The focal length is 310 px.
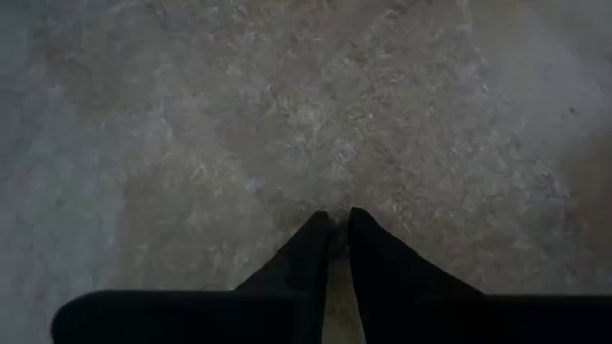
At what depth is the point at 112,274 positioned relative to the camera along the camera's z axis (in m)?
0.103

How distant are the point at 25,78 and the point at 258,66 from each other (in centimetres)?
8.9

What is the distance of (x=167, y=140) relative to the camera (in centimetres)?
11.0

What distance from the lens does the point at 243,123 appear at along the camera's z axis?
110mm

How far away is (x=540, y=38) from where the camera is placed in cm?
11.0

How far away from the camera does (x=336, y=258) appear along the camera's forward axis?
0.333ft

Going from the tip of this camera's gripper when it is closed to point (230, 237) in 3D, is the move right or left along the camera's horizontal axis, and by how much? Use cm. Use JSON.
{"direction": "left", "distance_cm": 3.6}

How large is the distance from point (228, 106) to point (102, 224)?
0.059 meters

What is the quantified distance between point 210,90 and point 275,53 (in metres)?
0.027

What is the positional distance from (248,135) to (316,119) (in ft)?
0.081

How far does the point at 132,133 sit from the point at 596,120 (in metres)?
0.162

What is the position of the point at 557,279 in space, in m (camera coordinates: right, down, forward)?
(0.081, 0.034, 0.099)

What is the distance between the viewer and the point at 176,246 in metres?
0.104

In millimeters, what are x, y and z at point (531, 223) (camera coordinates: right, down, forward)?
(74, 16, 101)

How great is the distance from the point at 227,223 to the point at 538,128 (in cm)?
11.2

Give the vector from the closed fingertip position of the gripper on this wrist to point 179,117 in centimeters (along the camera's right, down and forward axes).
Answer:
(-5.6, -3.9, 0.2)

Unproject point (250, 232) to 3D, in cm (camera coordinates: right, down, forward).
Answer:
(-1.9, 2.0, 10.4)

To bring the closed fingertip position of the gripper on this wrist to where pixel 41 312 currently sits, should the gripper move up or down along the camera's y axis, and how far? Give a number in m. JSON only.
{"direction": "down", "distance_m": 0.028}

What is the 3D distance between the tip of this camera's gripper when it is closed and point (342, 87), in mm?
49

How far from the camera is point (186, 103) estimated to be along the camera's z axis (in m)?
0.112

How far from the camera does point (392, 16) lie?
114mm

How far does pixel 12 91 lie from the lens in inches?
4.54
